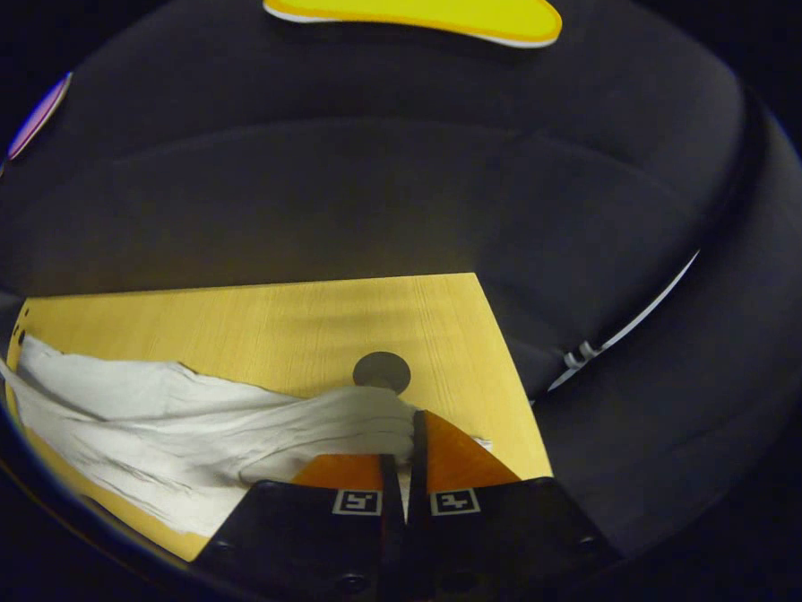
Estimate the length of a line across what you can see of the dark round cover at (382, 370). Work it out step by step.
Physical size ≈ 5.8 cm
Opposite edges: (354, 365), (411, 376)
Apparent size = sqrt((411 - 354)^2 + (376 - 365)^2) = 58 px
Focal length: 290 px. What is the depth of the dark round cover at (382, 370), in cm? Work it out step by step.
Distance = focal length * physical size / apparent size = 290 * 5.8 / 58 = 29.0 cm
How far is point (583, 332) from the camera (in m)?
0.405
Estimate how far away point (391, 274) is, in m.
0.351
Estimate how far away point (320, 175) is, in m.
0.189
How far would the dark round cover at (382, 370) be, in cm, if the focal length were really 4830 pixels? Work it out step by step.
Distance = focal length * physical size / apparent size = 4830 * 5.8 / 58 = 483.0 cm
